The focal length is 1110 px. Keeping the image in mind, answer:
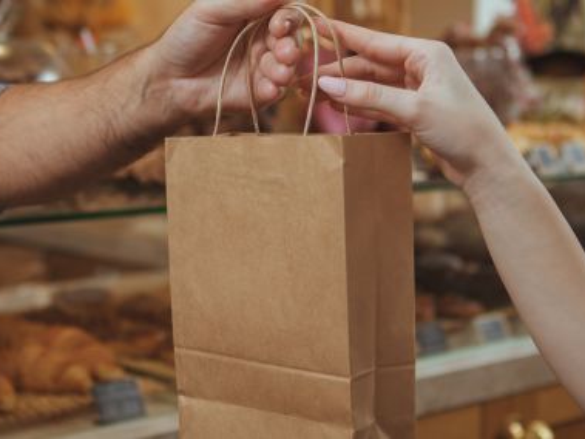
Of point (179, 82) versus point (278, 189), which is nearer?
point (278, 189)

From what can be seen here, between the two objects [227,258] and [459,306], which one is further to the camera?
[459,306]

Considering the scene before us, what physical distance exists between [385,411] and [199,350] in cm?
19

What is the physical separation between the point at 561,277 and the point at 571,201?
1.83 m

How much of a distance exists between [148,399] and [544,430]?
79 cm

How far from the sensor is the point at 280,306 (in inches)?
40.6

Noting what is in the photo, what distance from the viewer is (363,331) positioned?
3.36ft

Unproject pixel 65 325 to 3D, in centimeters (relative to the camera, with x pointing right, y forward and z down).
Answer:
(-45, 218, 21)

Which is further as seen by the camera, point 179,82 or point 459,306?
point 459,306

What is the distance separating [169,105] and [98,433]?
2.03 ft

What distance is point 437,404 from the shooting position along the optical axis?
2.03 meters

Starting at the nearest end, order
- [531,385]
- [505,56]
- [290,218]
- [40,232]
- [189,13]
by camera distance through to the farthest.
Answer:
[290,218] → [189,13] → [531,385] → [505,56] → [40,232]

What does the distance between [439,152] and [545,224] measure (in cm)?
14

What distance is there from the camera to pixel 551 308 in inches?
44.7

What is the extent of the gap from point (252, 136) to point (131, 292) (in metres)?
1.57

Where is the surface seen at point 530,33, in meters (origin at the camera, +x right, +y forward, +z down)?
(0.73, 3.43, -0.57)

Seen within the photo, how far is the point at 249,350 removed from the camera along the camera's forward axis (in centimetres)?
106

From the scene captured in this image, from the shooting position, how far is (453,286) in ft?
8.27

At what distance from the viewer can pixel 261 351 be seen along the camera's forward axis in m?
1.05

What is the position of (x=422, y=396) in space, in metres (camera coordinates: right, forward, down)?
(0.23, 2.00, 0.32)

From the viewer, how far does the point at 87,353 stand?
6.45ft

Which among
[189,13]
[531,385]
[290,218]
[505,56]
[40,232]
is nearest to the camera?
[290,218]

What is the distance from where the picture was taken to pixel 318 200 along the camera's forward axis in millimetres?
990
